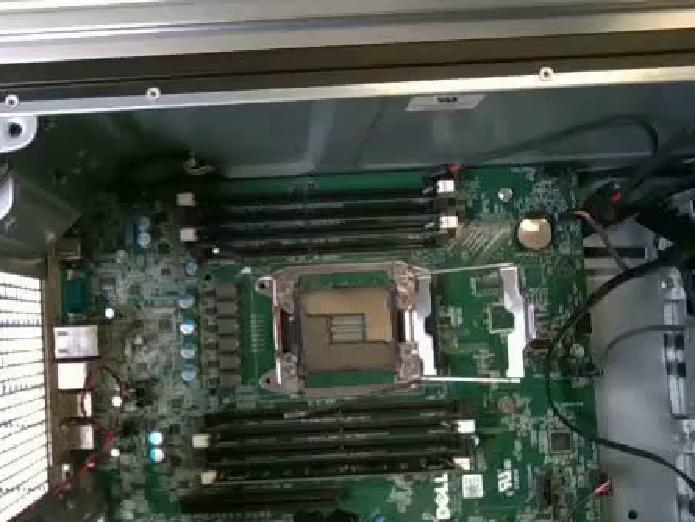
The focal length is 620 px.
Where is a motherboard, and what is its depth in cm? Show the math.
Pixel: (320, 341)
Edge pixels: (73, 407), (543, 394)
Size in pixels = sqrt((543 - 73)^2 + (407 - 394)^2) = 470 px
True size: about 26.9 cm
Distance = focal length * true size / size in pixels = 620 * 26.9 / 470 = 35.5 cm
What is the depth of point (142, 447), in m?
0.357
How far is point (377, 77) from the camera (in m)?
0.214
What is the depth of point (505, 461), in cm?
35.3
